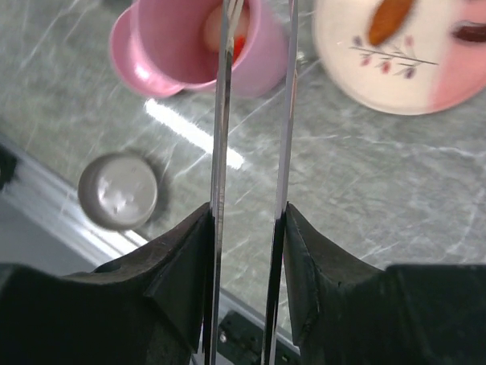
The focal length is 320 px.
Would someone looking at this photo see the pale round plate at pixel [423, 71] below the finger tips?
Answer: No.
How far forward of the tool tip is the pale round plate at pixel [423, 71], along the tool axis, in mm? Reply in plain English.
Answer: Still 221 mm.
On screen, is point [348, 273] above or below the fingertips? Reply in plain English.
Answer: In the picture, point [348, 273] is below the fingertips.
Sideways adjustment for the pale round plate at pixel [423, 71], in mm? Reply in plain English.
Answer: It comes to 183 mm right.
